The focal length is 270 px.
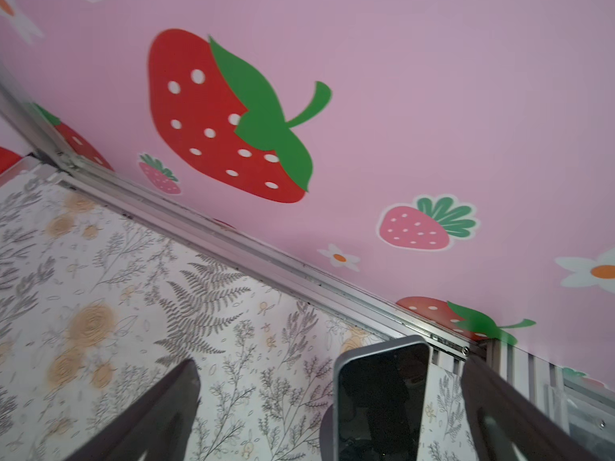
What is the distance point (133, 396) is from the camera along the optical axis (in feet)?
0.993

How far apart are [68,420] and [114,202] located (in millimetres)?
251

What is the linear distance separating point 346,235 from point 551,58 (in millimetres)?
221

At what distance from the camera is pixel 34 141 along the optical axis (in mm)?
434

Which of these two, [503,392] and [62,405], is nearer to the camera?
[503,392]

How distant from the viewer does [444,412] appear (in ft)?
1.018

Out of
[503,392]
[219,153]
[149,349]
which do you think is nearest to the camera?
[503,392]

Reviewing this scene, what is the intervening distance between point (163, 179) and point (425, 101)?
38.0 centimetres

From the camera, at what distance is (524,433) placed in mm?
62

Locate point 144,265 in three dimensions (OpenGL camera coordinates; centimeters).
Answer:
(-20.8, -4.2, -36.8)

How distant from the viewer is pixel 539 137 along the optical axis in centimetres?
13.8

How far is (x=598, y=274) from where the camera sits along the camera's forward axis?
0.616ft

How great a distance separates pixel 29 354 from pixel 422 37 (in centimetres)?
45.0

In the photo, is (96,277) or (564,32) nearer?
(564,32)

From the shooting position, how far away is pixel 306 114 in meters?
0.201

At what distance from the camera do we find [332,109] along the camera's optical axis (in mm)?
185

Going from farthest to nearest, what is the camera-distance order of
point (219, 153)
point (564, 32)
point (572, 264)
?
1. point (219, 153)
2. point (572, 264)
3. point (564, 32)

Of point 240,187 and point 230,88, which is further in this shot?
point 240,187

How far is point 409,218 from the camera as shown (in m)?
0.237

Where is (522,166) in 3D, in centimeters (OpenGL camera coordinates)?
(13.4, 3.7, -15.3)

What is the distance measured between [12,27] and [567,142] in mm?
480

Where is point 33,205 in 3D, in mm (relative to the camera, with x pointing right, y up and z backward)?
(-366, 32, -395)

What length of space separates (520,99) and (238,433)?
35.8cm
